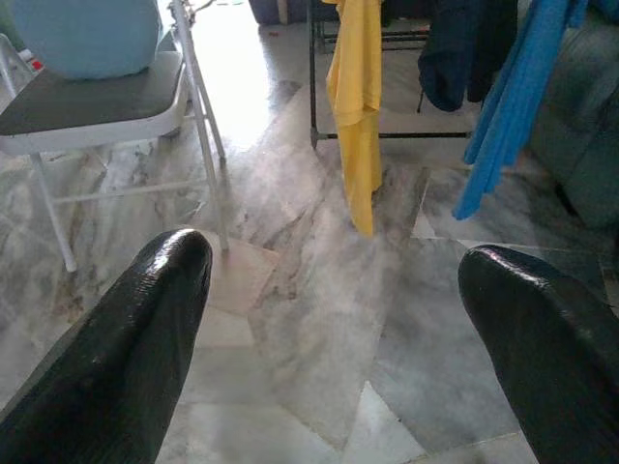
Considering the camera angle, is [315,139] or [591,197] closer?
[591,197]

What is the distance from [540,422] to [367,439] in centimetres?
74.8

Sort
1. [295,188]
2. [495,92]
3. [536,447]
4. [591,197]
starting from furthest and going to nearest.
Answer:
[295,188] > [591,197] > [495,92] > [536,447]

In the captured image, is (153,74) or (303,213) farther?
(303,213)

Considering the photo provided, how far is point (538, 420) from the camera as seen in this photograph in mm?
73

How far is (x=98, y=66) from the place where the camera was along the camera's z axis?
0.851 metres

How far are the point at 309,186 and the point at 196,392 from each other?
2.093ft

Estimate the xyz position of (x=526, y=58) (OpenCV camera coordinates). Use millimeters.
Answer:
(352, -286, 657)

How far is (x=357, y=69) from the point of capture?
1.930 feet

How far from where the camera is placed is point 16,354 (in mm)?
852

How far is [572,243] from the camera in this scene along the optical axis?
1.007 metres

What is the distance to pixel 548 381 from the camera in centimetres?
7.0

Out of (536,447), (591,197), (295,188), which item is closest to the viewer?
(536,447)

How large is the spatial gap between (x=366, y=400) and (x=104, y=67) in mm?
890

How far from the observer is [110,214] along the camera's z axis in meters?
1.119

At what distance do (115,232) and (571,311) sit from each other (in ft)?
3.829

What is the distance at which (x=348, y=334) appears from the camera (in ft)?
2.831

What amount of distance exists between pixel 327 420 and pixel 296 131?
0.929 m

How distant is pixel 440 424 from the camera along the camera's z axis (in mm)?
742

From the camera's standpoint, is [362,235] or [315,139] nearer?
[362,235]

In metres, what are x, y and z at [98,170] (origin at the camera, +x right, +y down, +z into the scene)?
(-0.689, -0.189, 1.246)

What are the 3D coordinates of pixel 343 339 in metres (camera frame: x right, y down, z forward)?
(0.062, 0.238, 0.857)

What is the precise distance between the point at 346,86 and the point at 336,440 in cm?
62.3
